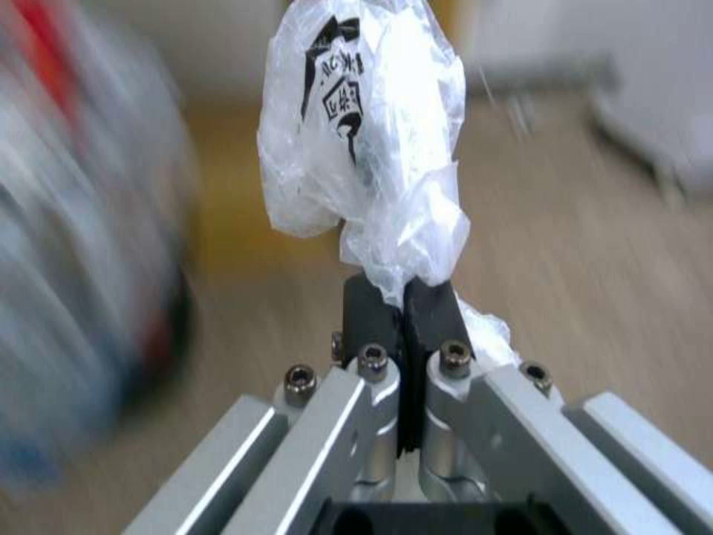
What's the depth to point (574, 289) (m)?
0.647 m
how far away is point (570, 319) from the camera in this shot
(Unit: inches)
23.7 in
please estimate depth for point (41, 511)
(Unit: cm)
40.0 cm
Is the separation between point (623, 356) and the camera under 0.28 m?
no
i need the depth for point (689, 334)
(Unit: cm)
59.3 cm
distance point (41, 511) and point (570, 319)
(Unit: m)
0.753 m
